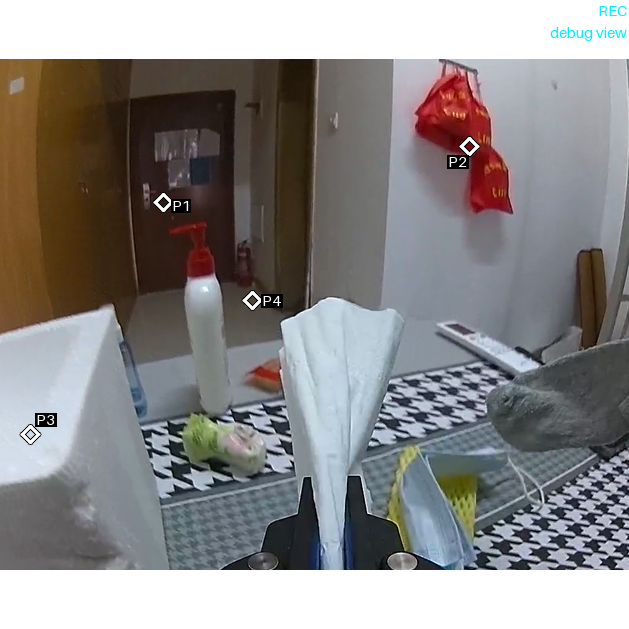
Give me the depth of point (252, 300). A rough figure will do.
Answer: Roughly 3306 mm
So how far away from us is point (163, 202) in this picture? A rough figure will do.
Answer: Roughly 3455 mm
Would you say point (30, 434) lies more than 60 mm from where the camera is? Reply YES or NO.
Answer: YES
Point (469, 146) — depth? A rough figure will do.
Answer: Roughly 1306 mm
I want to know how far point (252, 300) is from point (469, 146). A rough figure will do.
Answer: Roughly 2363 mm
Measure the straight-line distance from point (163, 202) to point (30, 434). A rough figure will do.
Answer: Roughly 3813 mm
